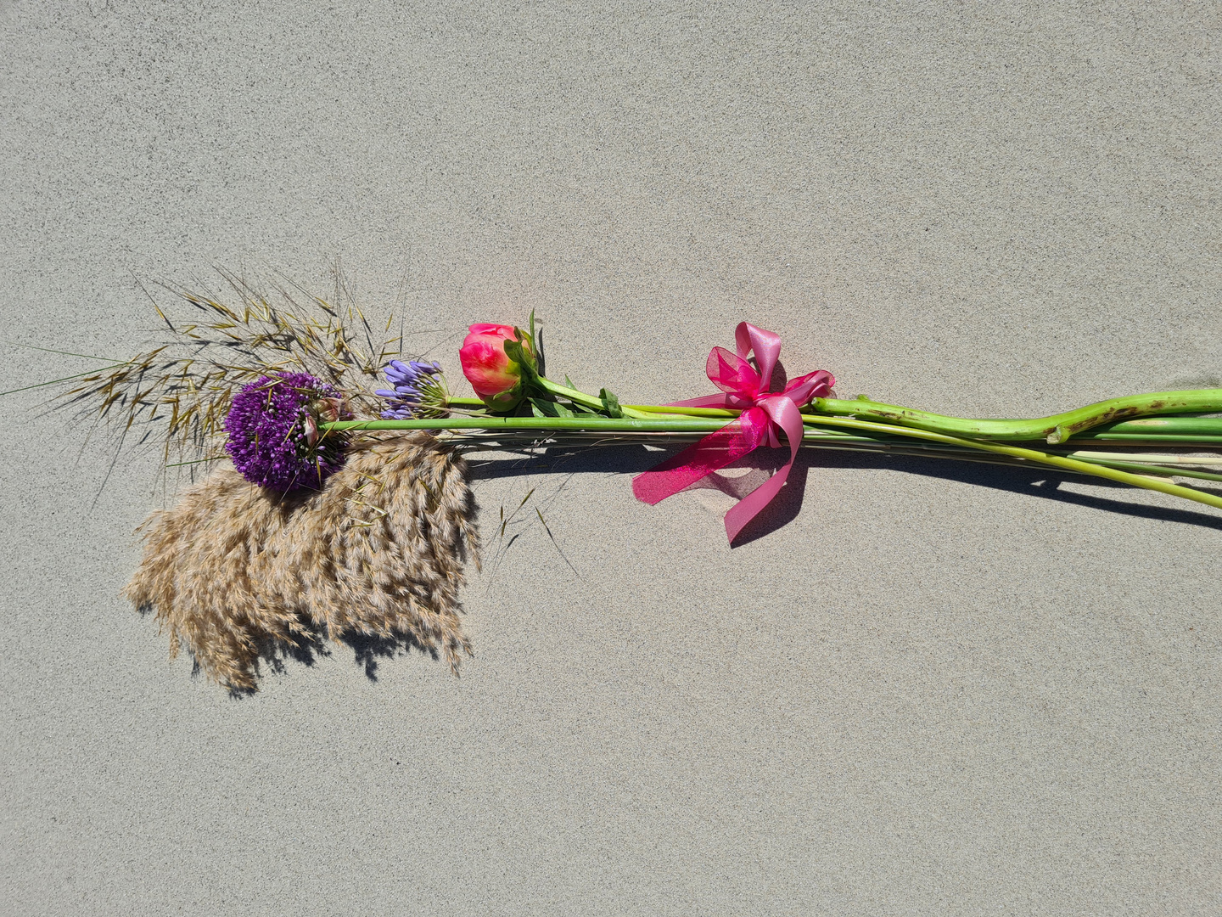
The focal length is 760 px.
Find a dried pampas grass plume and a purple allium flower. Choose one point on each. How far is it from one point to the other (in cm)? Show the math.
Dried pampas grass plume: pixel (314, 558), depth: about 47.0 cm
Purple allium flower: pixel (285, 432), depth: about 44.5 cm
Offset across the image: about 7.8 cm
Depth offset = 47.0 - 44.5 = 2.5 cm
Total distance = sqrt(offset across the image^2 + depth offset^2) = sqrt(7.8^2 + 2.5^2) = 8.2 cm
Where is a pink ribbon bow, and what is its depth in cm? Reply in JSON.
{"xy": [744, 427], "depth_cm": 43.8}
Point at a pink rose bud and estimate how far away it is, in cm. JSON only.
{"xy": [493, 366], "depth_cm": 43.3}
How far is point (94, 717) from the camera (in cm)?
53.0
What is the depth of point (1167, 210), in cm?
44.2
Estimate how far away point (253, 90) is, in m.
0.50
